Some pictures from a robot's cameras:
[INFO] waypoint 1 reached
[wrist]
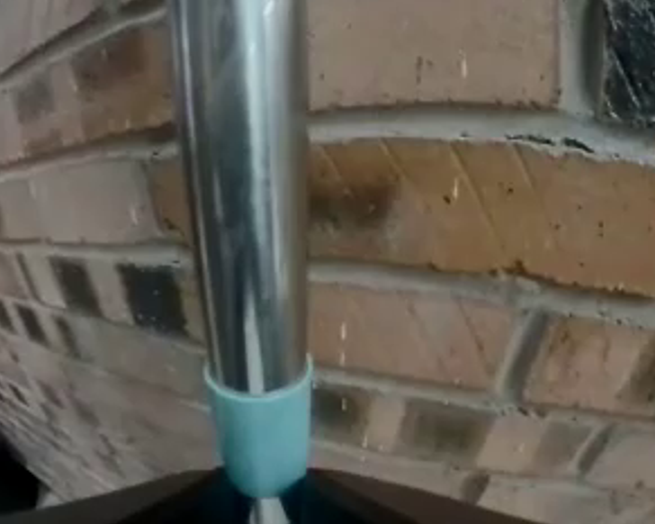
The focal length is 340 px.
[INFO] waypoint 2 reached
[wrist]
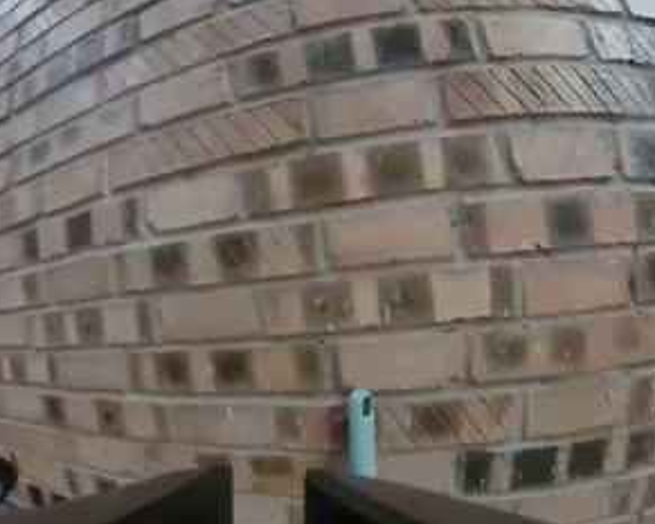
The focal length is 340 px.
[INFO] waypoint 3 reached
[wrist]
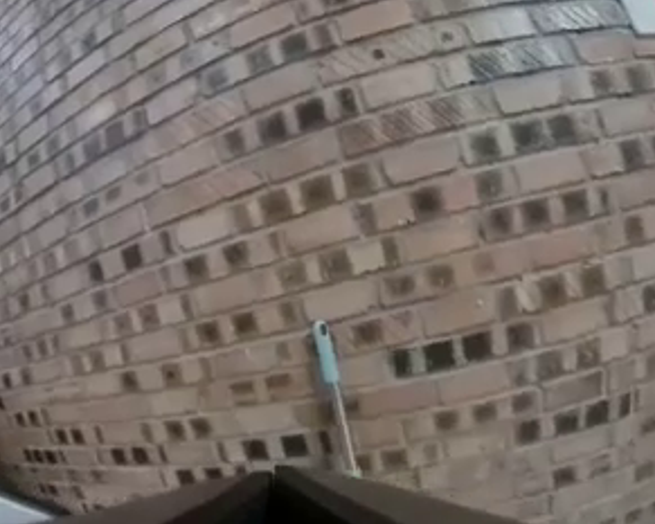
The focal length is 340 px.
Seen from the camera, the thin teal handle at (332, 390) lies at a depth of 0.56 m.
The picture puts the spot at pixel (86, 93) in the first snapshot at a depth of 0.14 m.
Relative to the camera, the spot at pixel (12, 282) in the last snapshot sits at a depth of 0.65 m.
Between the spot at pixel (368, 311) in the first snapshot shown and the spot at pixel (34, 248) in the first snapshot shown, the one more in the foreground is the spot at pixel (368, 311) in the first snapshot shown.
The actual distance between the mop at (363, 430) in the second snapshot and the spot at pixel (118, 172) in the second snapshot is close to 0.39 m.
